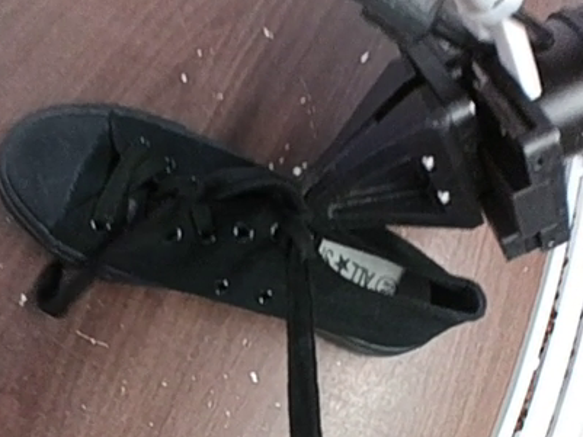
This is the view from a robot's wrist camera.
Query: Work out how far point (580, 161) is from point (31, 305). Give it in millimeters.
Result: 409 millimeters
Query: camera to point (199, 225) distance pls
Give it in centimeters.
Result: 21.5 centimeters
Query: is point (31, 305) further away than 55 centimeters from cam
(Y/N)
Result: N
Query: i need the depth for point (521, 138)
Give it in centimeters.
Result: 13.7 centimeters
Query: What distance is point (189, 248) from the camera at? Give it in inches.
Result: 8.5 inches
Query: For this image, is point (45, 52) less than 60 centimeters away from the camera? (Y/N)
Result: Y
